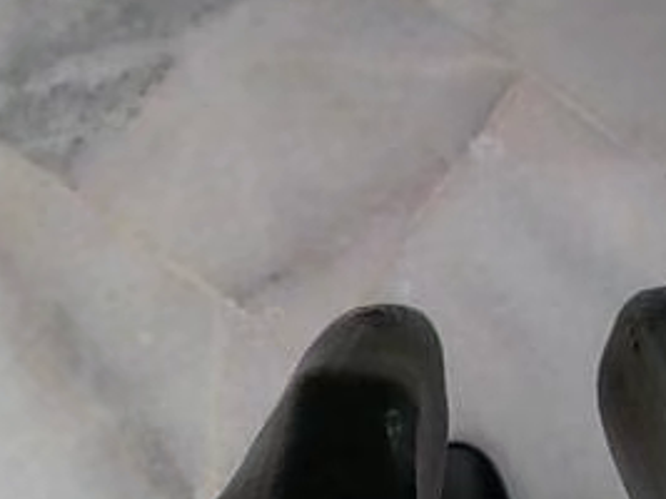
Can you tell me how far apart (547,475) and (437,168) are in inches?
8.72

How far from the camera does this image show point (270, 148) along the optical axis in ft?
2.36

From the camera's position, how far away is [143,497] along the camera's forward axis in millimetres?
698

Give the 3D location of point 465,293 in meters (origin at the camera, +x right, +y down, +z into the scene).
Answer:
(0.091, 0.030, 0.688)

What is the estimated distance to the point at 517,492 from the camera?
0.67 meters

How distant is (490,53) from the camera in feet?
2.33

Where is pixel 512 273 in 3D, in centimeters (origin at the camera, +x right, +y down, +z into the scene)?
(12.3, 1.7, 68.5)

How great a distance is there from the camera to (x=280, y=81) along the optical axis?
2.379 ft

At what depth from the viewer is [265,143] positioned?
72.0cm

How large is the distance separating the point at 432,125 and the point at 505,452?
0.23m

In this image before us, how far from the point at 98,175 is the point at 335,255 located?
176 millimetres

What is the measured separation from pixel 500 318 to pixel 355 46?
0.22m

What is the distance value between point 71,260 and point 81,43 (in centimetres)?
15.6

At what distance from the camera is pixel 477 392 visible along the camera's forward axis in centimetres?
67.8

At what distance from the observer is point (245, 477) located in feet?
0.32

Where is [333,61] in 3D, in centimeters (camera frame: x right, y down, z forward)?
(0.2, -13.2, 72.3)

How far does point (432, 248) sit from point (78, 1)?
31.1 centimetres

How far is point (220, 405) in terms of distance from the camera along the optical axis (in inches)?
27.52
